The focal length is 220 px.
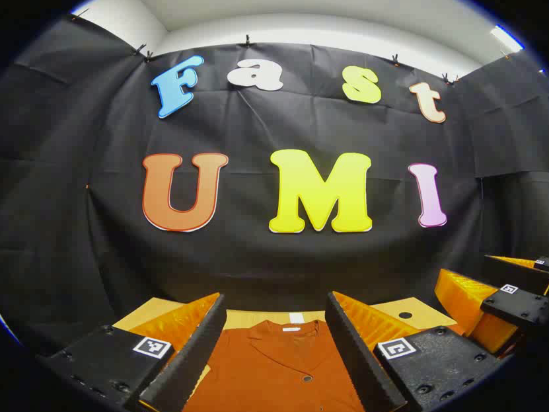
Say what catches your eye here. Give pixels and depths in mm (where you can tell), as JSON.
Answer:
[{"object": "garment", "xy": [277, 383]}, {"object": "table", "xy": [419, 310], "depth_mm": 552}]

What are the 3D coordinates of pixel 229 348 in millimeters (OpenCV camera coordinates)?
(-121, 417, 424)

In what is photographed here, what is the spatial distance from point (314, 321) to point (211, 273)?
1.259 feet

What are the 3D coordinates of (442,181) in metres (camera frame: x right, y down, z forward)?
(0.703, -0.119, 0.675)

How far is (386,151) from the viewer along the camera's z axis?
688 millimetres

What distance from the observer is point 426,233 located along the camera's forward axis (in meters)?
0.666

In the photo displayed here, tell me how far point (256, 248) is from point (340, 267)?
0.290m

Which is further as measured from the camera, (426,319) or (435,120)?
(435,120)

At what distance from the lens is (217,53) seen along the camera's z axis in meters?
0.732

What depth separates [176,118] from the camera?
693 mm

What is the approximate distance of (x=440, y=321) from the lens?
0.439 metres

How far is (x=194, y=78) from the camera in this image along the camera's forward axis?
71.2 centimetres

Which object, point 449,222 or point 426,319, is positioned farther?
point 449,222

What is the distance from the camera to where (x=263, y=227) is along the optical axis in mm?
656

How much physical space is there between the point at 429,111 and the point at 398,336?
1057mm

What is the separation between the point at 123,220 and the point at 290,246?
0.625 m

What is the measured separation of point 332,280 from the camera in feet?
2.170
